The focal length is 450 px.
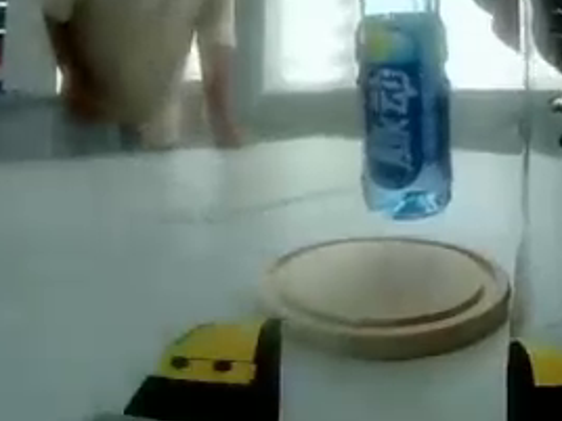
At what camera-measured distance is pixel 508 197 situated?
22.00 inches

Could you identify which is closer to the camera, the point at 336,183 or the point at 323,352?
the point at 323,352

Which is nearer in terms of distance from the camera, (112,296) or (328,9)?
(112,296)

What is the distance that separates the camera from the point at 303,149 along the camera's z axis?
3.728 feet

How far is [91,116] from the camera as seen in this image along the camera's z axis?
1082 millimetres

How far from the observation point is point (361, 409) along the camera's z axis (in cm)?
18.5

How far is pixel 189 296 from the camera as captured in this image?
0.316 metres

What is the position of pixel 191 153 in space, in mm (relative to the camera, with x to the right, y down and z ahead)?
(-229, -135, 1114)

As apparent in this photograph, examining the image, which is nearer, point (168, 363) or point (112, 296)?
point (168, 363)

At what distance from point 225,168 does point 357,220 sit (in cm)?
44.1

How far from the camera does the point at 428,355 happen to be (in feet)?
0.724

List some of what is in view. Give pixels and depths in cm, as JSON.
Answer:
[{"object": "pale shirt", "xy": [141, 7], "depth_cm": 101.3}, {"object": "bottle", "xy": [405, 95], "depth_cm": 26.4}]

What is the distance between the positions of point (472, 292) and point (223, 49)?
1.048 meters

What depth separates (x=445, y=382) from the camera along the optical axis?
7.70 inches

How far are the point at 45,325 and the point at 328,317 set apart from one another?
0.611ft

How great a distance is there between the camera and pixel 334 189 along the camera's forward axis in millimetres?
679

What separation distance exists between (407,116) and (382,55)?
42 mm

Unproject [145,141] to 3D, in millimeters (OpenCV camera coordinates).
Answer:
(-382, -176, 1192)
